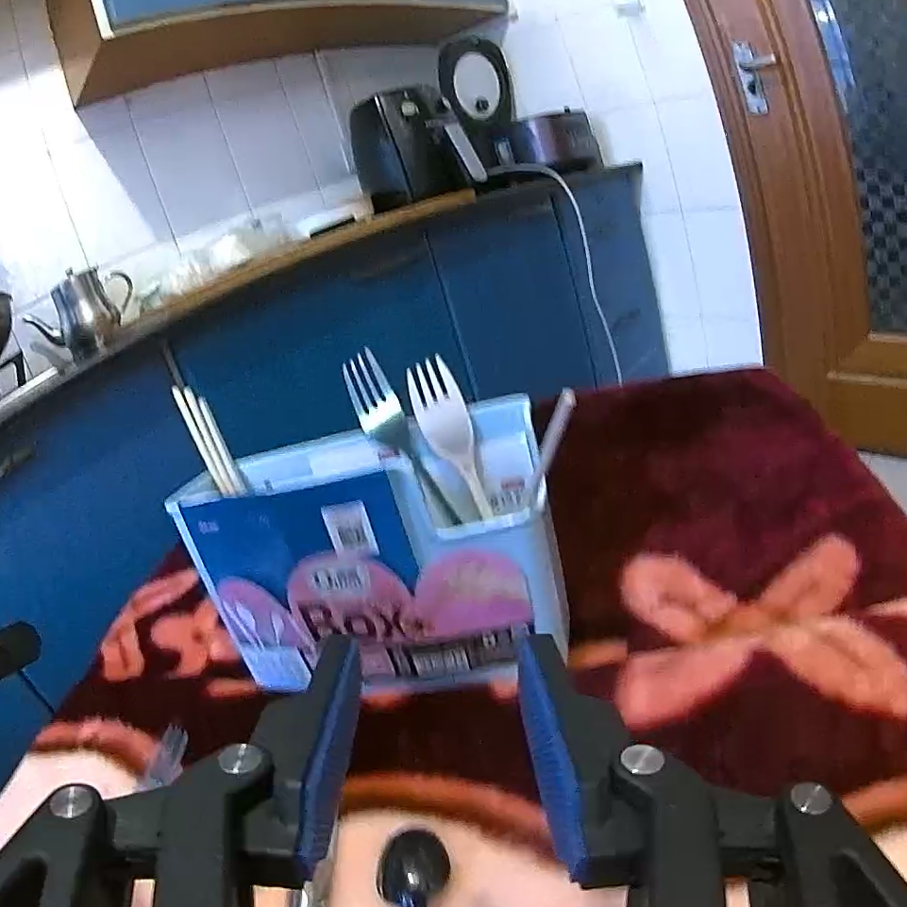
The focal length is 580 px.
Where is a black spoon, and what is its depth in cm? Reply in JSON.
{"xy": [415, 865], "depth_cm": 18.8}
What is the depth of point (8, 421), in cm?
51.6
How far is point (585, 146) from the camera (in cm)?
119.8
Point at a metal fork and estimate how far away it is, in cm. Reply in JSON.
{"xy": [384, 422], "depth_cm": 28.4}
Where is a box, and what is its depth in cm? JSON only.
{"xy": [331, 541], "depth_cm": 25.2}
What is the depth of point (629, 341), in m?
1.364
